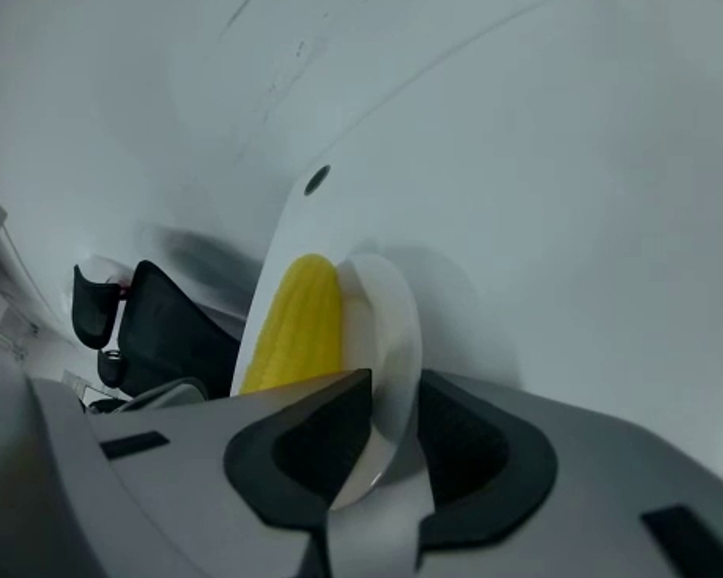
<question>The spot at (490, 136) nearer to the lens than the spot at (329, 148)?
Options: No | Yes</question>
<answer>Yes</answer>
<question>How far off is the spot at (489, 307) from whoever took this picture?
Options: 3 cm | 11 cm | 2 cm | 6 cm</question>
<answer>11 cm</answer>
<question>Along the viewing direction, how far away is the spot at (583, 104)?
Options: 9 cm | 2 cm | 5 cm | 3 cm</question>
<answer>9 cm</answer>
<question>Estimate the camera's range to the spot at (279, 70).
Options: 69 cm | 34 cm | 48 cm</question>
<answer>34 cm</answer>
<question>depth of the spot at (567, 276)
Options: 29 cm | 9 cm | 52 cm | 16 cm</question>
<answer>9 cm</answer>
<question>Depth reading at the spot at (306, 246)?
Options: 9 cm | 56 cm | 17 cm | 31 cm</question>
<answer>31 cm</answer>
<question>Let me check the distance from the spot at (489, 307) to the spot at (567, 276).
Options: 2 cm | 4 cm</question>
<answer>4 cm</answer>
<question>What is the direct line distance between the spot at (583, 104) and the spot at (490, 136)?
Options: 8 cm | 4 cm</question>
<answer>8 cm</answer>
